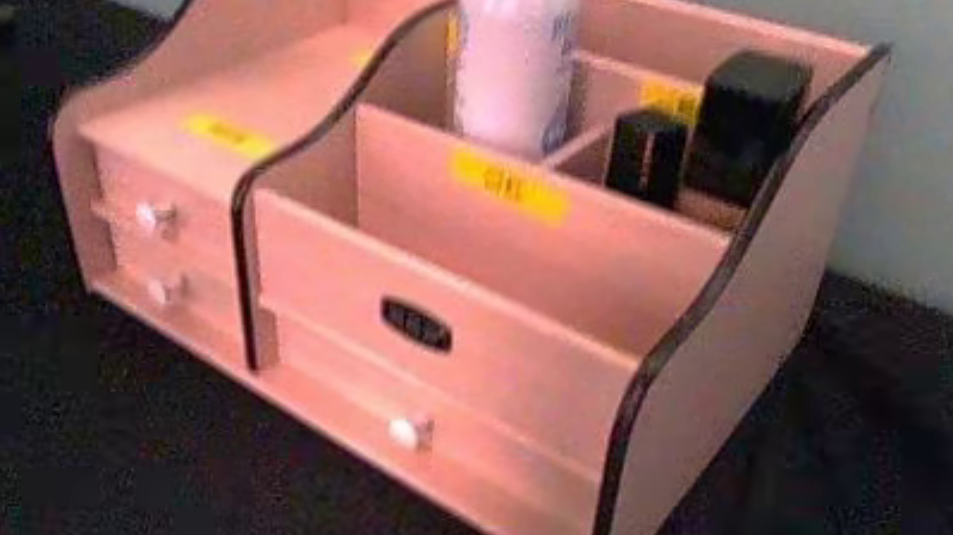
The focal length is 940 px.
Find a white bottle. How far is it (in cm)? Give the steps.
Pixel: (519, 1)
Opposite edges: (458, 10), (575, 17)
Size in pixels = √((575 - 458)² + (17 - 10)²) = 117 px
Actual size ≈ 4.2 cm
Depth = focal length × actual size / size in pixels = 940 × 4.2 / 117 = 33.7 cm
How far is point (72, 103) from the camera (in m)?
0.40
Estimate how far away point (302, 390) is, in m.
0.38
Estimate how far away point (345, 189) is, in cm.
38.5
